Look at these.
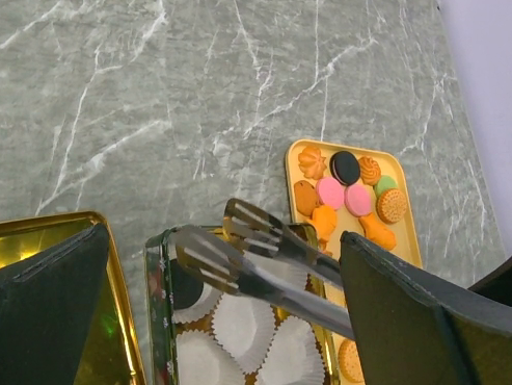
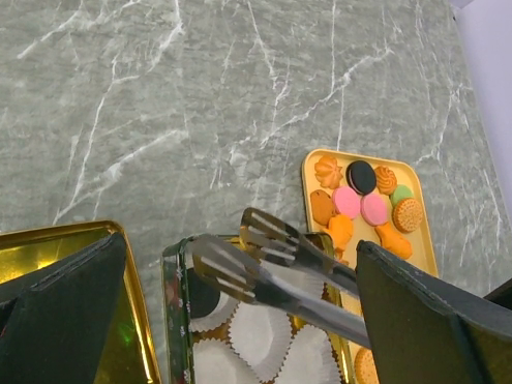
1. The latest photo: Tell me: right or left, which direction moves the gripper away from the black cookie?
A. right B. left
B
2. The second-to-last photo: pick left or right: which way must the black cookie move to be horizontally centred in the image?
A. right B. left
B
